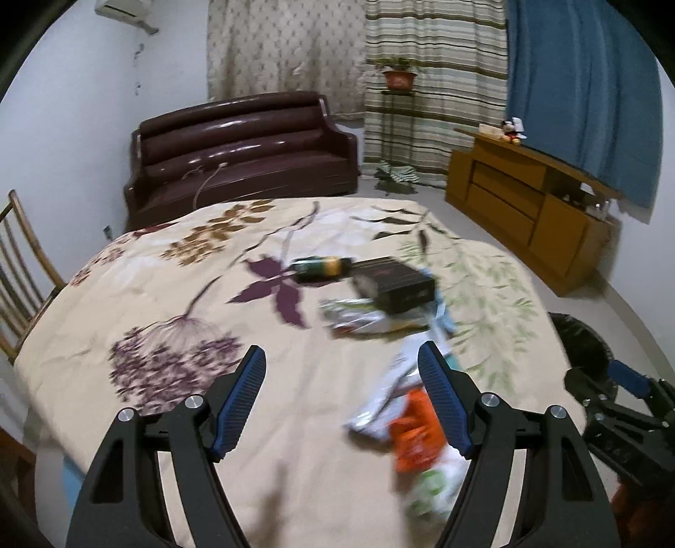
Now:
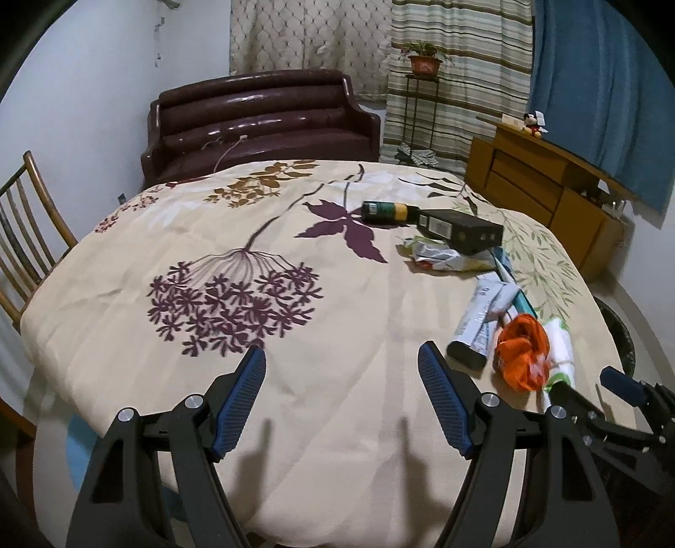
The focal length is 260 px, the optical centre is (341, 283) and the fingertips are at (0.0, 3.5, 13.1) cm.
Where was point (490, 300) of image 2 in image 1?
[401, 374]
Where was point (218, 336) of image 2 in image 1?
[159, 402]
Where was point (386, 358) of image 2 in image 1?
[287, 435]
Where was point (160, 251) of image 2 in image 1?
[120, 313]
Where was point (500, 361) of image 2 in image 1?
[393, 441]
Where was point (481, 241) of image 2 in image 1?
[407, 302]
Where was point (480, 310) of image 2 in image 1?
[386, 387]
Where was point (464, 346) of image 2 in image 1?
[356, 430]
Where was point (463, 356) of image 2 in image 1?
[358, 437]
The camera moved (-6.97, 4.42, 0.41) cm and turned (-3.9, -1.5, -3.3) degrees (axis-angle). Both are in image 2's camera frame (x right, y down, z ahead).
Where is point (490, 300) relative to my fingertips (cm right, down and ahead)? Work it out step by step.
Match in image 1: (401, 374)
Lens distortion: too large to triangulate
Depth by eye ≈ 17.2 cm
Right of the camera ≈ 11.2 cm
Down from the camera ≈ 1.3 cm
Offset = (right, down, depth) − fingertips = (11.2, 1.3, 17.2) − (0.0, 3.5, 13.1) = (11.2, -2.2, 4.1) cm
Between the fingers? no
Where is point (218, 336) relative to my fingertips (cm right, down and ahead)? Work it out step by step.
Match in image 1: (159, 402)
Lens distortion: too large to triangulate
Depth by eye ≈ 17.1 cm
Right of the camera ≈ -9.0 cm
Down from the camera ≈ 3.9 cm
Offset = (right, down, depth) − fingertips = (-9.0, 3.9, 17.1) − (0.0, 3.5, 13.1) = (-9.0, 0.4, 4.0) cm
Between the fingers? no
